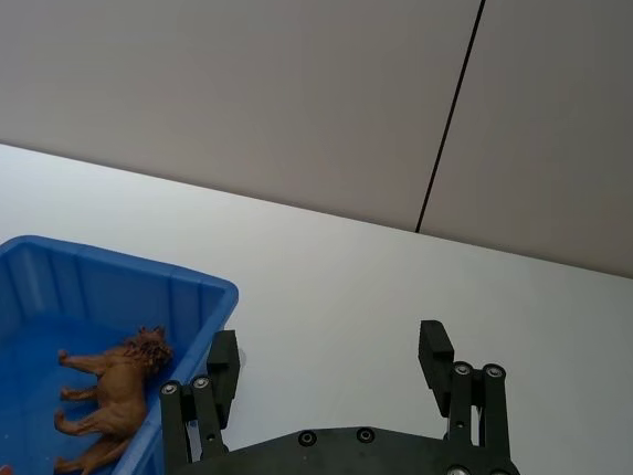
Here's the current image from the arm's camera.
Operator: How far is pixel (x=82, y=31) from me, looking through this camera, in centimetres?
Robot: 50.3 cm
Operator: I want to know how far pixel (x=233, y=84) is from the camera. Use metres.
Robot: 0.504 m
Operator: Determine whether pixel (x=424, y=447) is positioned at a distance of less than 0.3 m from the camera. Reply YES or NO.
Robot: YES
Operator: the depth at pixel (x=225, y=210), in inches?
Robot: 20.9 in
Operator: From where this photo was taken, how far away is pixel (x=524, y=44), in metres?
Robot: 0.421 m
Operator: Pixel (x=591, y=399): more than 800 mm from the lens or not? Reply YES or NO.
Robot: NO
